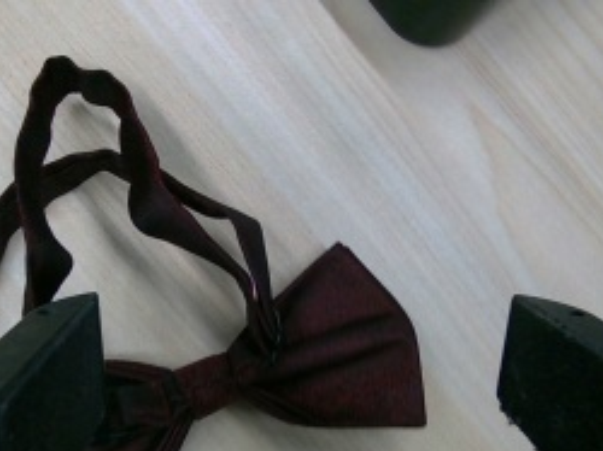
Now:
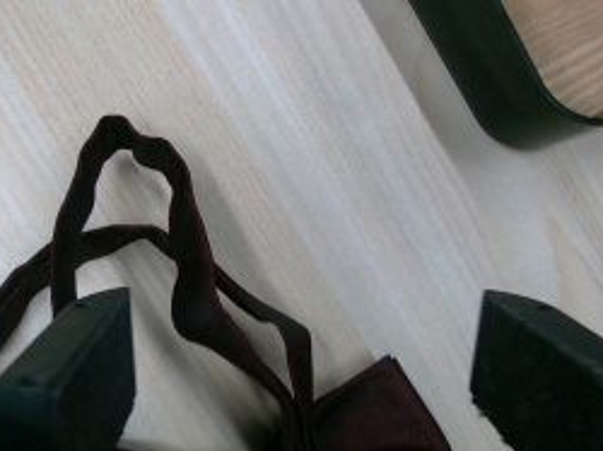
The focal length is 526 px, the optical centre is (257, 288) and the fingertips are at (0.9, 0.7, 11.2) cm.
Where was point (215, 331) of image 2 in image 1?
[172, 225]
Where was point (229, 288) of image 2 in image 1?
[179, 190]
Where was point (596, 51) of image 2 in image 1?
out of view
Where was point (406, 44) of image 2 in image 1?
out of view
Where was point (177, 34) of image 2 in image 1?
out of view
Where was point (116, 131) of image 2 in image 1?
[62, 73]
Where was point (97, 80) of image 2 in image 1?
[41, 37]
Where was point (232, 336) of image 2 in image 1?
[189, 229]
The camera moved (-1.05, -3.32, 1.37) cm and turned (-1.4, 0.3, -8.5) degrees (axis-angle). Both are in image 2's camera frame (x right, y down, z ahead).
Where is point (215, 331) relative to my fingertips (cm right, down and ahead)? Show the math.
In image 1: (172, 225)
Lens distortion: small
Corrected for the turn = (172, 225) rotated by (1.4, -0.3, 8.5) degrees = (180, 200)
Parallax in y = 200 - 331 = -131 px
Pixels from centre = 200 - 288 = -88 px
Depth = (focal length × move down - pixels from centre × move ahead) / parallax = (526 × (-3.32) - (-88) × 1.37) / (-131) = (-1746.32 - (-120.56)) / (-131) = -1625.76 / (-131) = 12.4 cm
Right of the camera = (x - centre x) × depth / focal length = (215 - 257) × 12.4 / 526 = -1.0 cm
Down from the camera = (y - centre y) × depth / focal length = (331 - 288) × 12.4 / 526 = 1.0 cm
From the fingertips = (right, down, depth) - fingertips = (-1.0, 1.0, 12.4) - (0.9, 0.7, 11.2) = (-1.9, 0.3, 1.2) cm
Is that point where the fingertips would close? maybe
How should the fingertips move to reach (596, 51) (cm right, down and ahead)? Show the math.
In image 1: out of view, so can't triangulate
Depth by eye ≈ 15.2 cm
Right of the camera = (x - centre x) × depth / focal length = (596 - 257) × 15.2 / 526 = 9.8 cm
Down from the camera = (y - centre y) × depth / focal length = (51 - 288) × 15.2 / 526 = -6.8 cm
From the fingertips = (right, down, depth) - fingertips = (9.8, -6.8, 15.2) - (0.9, 0.7, 11.2) = (8.9, -7.5, 4.0) cm
Is that point where the fingertips would close? no
